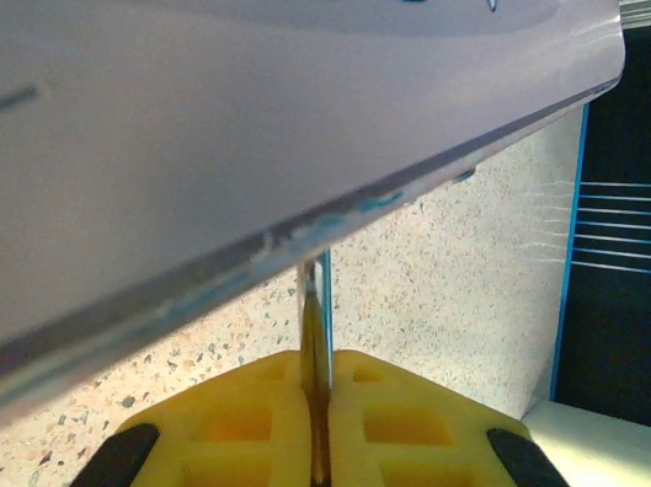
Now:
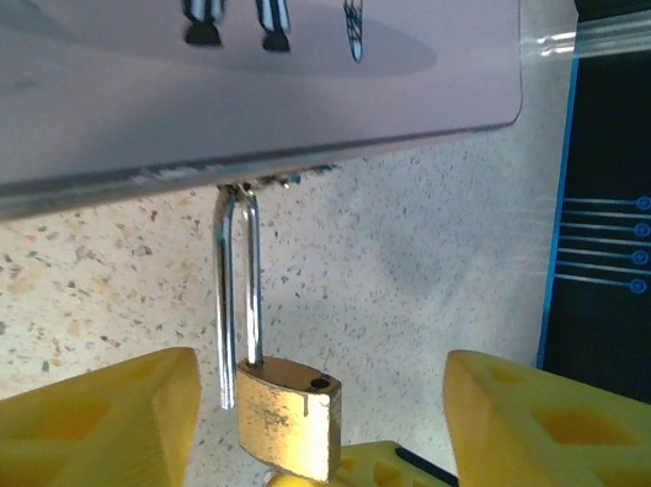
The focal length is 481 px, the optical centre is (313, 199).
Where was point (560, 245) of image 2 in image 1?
[578, 231]
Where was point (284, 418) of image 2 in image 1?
moved
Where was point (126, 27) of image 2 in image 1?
moved
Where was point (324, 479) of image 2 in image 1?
out of view
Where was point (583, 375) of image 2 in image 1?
[603, 366]
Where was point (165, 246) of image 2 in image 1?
hidden
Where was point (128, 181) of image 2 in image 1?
moved
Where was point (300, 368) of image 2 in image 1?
moved
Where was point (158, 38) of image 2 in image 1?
moved
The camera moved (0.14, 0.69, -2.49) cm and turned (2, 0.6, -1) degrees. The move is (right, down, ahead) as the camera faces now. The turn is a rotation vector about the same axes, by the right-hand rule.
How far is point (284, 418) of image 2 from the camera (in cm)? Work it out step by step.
In image 1: it moved, so can't triangulate
Depth ≈ 12.0 cm
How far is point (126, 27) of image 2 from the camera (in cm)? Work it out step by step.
In image 1: it moved, so can't triangulate
Depth ≈ 5.9 cm
